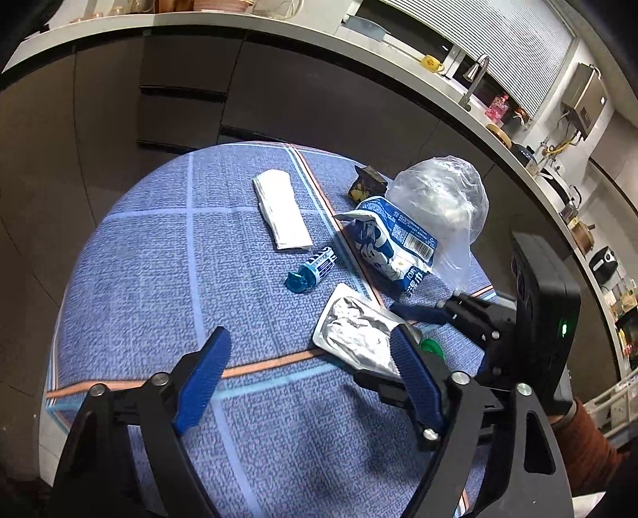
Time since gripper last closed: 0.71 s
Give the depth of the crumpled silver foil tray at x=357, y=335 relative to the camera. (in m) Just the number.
0.190
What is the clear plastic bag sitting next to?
The clear plastic bag is next to the blue-and-white packet on the table.
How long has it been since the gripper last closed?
It has been 0.71 s since the gripper last closed.
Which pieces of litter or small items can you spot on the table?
Folded white paper, blue-and-white packet, clear plastic bag, silver foil tray, small blue tube, dark crumpled wrapper, green lid
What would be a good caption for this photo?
Robot gripper over a cluttered kitchen table
